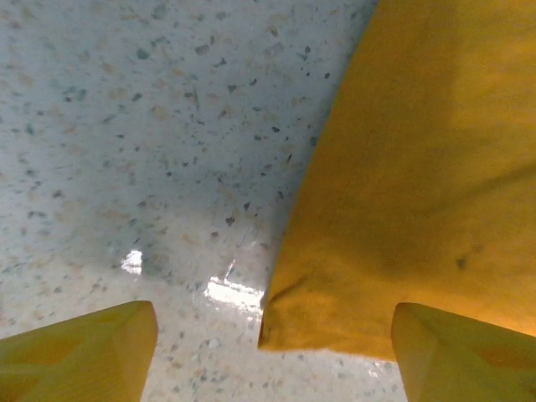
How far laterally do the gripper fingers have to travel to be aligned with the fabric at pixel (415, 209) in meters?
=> Just about 0.042 metres to the right.
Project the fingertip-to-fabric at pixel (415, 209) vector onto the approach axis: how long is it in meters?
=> 0.018 metres.
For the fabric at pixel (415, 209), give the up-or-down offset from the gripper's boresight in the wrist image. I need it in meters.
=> Approximately 0.026 metres up.
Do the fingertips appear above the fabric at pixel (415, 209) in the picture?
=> No.
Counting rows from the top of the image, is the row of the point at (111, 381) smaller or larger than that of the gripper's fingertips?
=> The row number is larger for the point at (111, 381).
